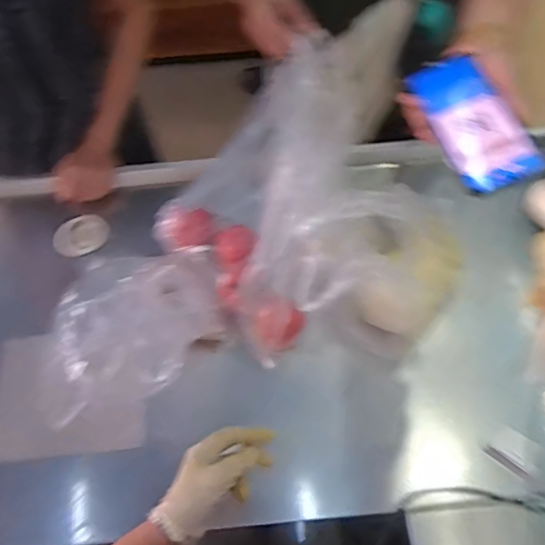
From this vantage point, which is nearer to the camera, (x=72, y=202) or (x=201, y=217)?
(x=201, y=217)

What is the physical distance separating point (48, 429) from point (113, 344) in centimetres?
17.1

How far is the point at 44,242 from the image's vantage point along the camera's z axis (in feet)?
2.620

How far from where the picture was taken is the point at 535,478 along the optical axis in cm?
60.3

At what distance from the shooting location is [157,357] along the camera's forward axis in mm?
546

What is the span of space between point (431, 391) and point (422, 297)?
0.428 ft

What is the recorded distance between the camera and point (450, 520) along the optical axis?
60.9 centimetres

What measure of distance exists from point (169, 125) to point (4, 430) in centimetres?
136.8

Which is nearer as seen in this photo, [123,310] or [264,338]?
[123,310]

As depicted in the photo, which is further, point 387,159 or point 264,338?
point 387,159

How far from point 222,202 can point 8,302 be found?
14.89 inches

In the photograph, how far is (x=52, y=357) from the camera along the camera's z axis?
23.22 inches

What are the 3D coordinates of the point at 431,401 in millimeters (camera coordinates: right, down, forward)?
(214, 173, 666)

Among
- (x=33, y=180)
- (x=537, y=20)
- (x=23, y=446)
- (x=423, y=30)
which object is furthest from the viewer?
(x=537, y=20)

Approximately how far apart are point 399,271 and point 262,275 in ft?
0.566

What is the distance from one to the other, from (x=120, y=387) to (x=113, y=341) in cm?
11.1

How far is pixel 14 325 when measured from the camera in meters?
0.766

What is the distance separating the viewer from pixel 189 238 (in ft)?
2.393

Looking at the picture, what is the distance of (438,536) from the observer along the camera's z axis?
23.79 inches

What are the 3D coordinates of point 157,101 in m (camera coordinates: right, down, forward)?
(-0.410, -0.612, 1.776)

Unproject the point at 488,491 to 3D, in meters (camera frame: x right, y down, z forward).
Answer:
(0.268, 0.272, 0.614)

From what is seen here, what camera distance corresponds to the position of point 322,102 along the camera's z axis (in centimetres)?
62.8

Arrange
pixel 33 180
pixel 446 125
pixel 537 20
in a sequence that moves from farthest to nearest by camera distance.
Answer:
pixel 537 20 > pixel 33 180 > pixel 446 125
